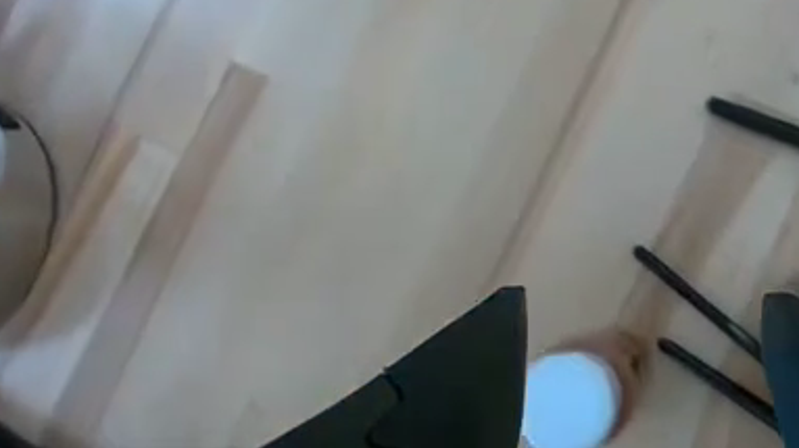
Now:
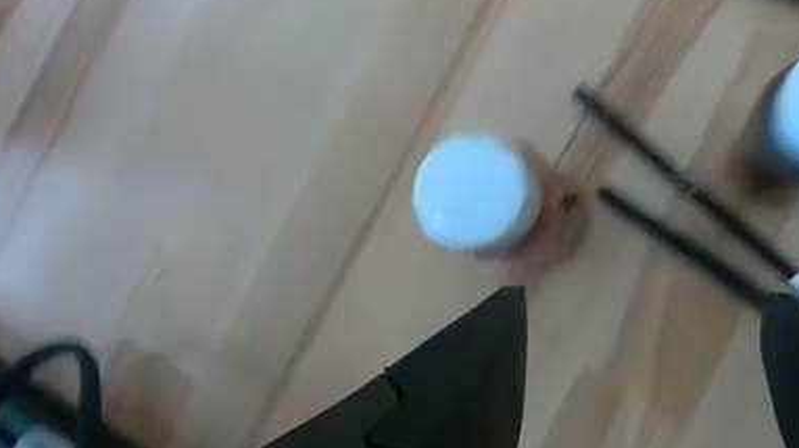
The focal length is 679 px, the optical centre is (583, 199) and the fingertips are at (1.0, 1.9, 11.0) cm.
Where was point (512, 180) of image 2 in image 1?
[601, 392]
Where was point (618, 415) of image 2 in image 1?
out of view
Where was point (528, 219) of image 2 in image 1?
[613, 416]
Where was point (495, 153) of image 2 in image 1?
[585, 369]
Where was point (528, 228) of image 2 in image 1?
[613, 423]
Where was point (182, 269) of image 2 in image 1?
[276, 416]
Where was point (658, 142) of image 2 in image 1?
[711, 297]
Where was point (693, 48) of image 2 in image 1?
[742, 207]
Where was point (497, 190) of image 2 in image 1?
[590, 405]
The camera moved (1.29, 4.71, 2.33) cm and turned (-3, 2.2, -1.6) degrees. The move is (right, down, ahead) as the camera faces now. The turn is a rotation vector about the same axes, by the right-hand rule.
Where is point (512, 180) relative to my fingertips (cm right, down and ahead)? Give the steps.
In image 1: (601, 392)
Lens distortion: small
Without the rotation = (601, 392) rotated by (3, -2.2, 1.6) degrees = (570, 354)
Disparity in y = 354 - 180 = 174 px
Pixels from centre = 354 - 199 = 155 px
Depth = (focal length × move down - pixels from centre × move ahead) / disparity = (679 × 4.71 - 155 × 2.33) / 174 = (3198.09 - 361.15) / 174 = 2836.94 / 174 = 16.3 cm
Right of the camera = (x - centre x) × depth / focal length = (512 - 583) × 16.3 / 679 = -1.7 cm
Down from the camera = (y - centre y) × depth / focal length = (180 - 199) × 16.3 / 679 = -0.5 cm
Offset = (right, down, depth) - fingertips = (-1.7, -0.5, 16.3) - (1.0, 1.9, 11.0) = (-2.7, -2.4, 5.3) cm
Between the fingers? no
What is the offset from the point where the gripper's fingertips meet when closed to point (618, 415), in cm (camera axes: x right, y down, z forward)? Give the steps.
In image 1: out of view, so can't triangulate
Estimated depth ≈ 24.9 cm
Right of the camera = (x - centre x) × depth / focal length = (618 - 583) × 24.9 / 679 = 1.3 cm
Down from the camera = (y - centre y) × depth / focal length = (415 - 199) × 24.9 / 679 = 7.9 cm
Offset = (right, down, depth) - fingertips = (1.3, 7.9, 24.9) - (1.0, 1.9, 11.0) = (0.3, 6.0, 13.9) cm
Between the fingers? no
